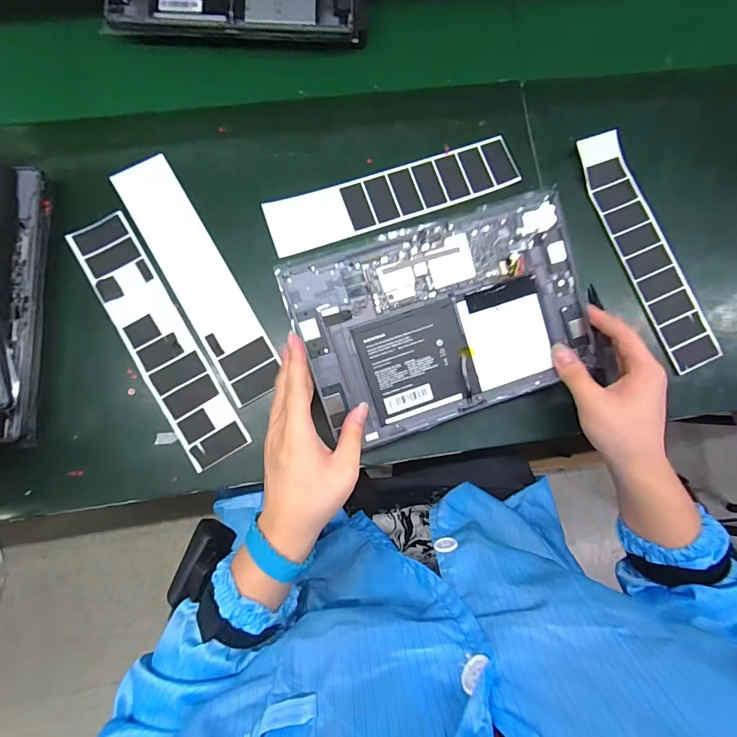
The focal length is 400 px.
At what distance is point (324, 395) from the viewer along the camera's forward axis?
1.131ft

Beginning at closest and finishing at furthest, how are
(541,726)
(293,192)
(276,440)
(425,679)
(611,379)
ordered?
(541,726) → (425,679) → (276,440) → (611,379) → (293,192)

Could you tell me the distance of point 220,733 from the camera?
22.0 cm

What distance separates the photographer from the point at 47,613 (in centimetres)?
101.7

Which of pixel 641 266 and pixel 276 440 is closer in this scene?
pixel 276 440

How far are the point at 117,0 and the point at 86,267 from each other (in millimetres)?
282

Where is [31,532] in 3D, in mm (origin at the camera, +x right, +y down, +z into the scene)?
(-862, 420, 1015)

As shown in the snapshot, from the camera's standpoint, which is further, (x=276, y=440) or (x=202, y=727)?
(x=276, y=440)

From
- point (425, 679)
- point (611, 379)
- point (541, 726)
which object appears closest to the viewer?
point (541, 726)

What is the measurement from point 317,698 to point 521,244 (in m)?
0.363

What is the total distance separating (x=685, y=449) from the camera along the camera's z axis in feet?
3.737

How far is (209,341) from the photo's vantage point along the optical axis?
0.389m

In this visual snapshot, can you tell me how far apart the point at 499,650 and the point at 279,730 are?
125 mm

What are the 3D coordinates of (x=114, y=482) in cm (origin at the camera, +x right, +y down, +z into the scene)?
(-23.9, 10.7, 37.3)

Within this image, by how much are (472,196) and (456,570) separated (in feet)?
1.182

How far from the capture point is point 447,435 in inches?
15.67

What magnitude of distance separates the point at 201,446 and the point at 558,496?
107.6 cm

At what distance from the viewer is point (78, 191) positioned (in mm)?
396

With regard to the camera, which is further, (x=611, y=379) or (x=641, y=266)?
(x=641, y=266)

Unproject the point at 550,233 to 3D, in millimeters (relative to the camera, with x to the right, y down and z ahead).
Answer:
(165, -122, 360)

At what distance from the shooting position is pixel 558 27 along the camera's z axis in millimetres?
470

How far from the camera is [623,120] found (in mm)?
427

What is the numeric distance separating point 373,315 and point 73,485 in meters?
0.320
